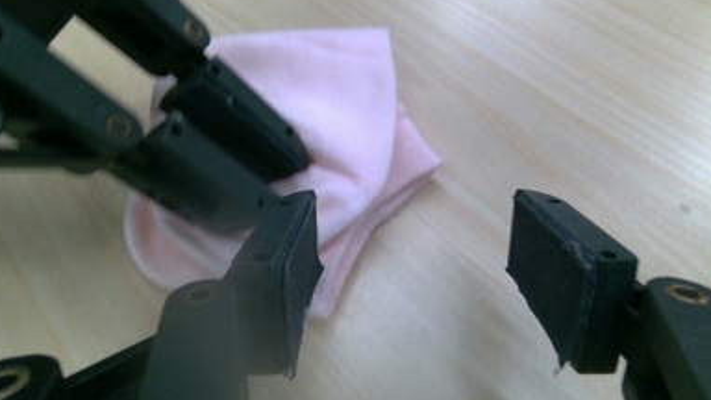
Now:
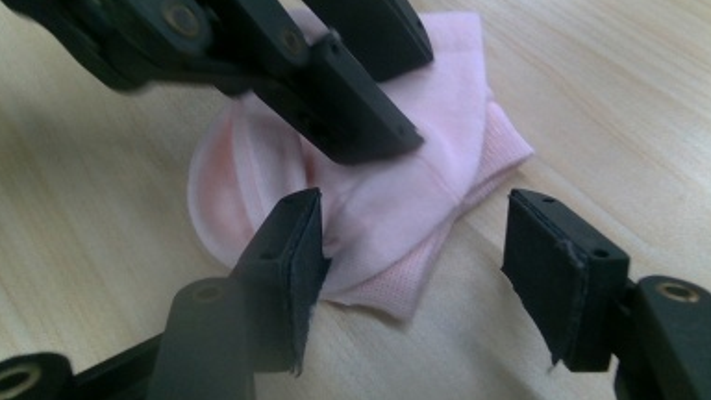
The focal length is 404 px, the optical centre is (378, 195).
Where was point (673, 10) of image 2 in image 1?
[591, 34]
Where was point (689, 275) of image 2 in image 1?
hidden
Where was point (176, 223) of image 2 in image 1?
[116, 257]
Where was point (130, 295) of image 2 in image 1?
[69, 327]
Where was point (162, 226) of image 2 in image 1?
[102, 261]
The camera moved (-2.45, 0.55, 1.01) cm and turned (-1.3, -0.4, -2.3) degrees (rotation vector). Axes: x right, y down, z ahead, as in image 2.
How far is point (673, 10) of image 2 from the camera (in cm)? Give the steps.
In image 1: (591, 34)
Lens distortion: small
With the camera's turn undone = (591, 34) rotated by (1.3, 0.4, 2.3) degrees = (603, 32)
Disparity in x = 603 - 673 = -70 px
Pixels from centre = 603 - 378 = 225 px
Depth = (focal length × move right - pixels from centre × move ahead) / disparity = (404 × (-2.45) - 225 × 1.01) / (-70) = (-989.8 - 227.25) / (-70) = -1217.05 / (-70) = 17.4 cm
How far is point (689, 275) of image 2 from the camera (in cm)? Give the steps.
In image 1: hidden, so can't triangulate
Depth by eye ≈ 11.6 cm
